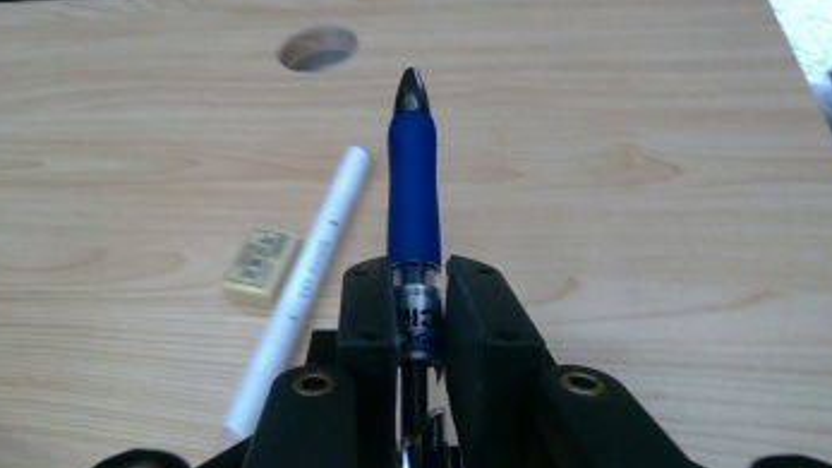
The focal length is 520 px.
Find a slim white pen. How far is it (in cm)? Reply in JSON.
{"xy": [284, 332], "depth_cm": 19.2}
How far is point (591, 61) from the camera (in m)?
0.274
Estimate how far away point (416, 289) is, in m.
0.106
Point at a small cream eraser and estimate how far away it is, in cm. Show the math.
Location: (260, 267)
Opposite edges: (242, 303), (278, 230)
Apparent size = √((278 − 242)² + (303 − 230)²) = 81 px
Real size ≈ 3.4 cm
Distance from the camera = focal length × real size / apparent size = 520 × 3.4 / 81 = 21.8 cm
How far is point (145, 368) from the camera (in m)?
0.205
